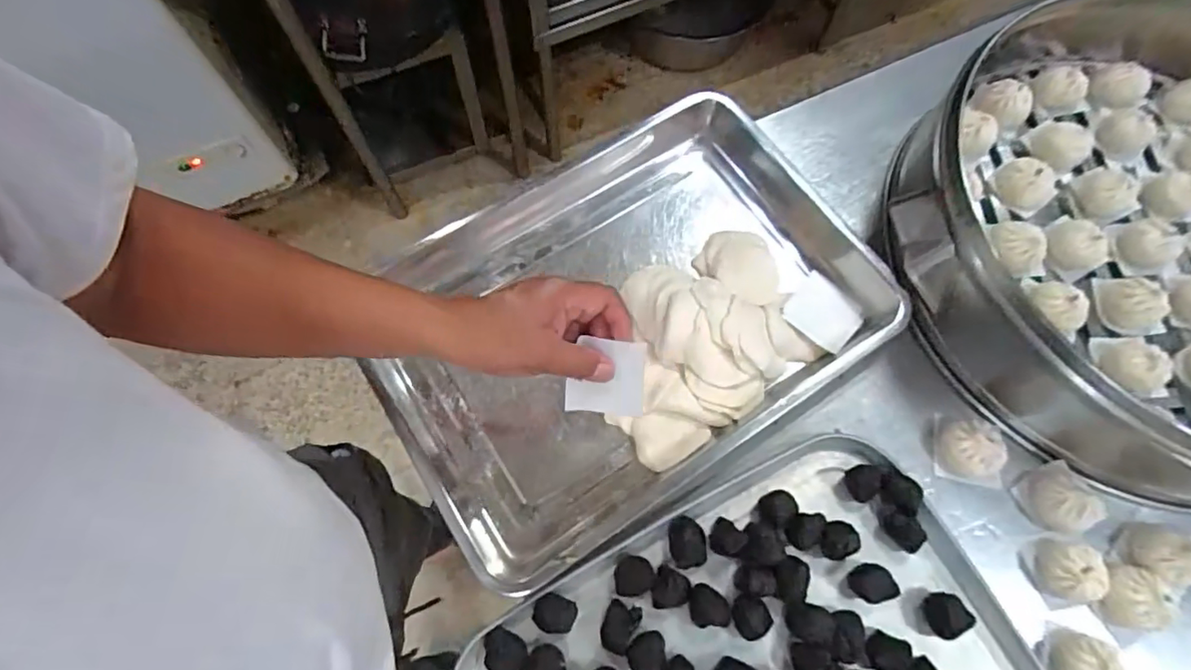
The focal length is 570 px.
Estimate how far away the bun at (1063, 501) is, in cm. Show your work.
Endpoints: (1026, 477), (1102, 520)
Actual span ≈ 8.2 cm
Span in pixels = sqrt((1102 - 1026)^2 + (520 - 477)^2) = 87 px
Depth = focal length * actual span / span in pixels = 570 * 8.2 / 87 = 53.7 cm
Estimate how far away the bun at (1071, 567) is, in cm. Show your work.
Endpoints: (1032, 571), (1108, 571)
Actual span ≈ 6.8 cm
Span in pixels = 1108 - 1032 = 76 px
Depth = focal length * actual span / span in pixels = 570 * 6.8 / 76 = 51.0 cm
